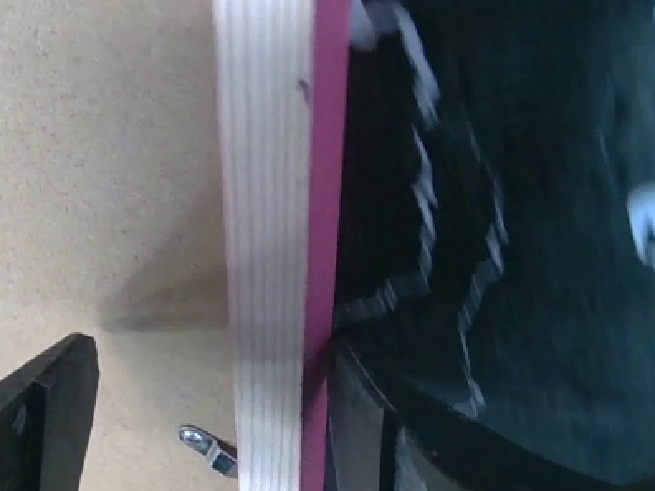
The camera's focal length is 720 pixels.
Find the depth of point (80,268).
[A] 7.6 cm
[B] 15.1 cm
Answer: [B] 15.1 cm
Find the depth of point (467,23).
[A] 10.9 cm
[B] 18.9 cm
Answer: [A] 10.9 cm
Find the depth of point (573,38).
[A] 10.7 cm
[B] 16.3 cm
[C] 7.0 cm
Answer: [A] 10.7 cm
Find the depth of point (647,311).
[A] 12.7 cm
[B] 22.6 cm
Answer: [A] 12.7 cm
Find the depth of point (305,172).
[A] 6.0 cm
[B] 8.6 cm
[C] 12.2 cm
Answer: [C] 12.2 cm
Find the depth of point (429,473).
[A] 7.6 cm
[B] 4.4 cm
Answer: [A] 7.6 cm
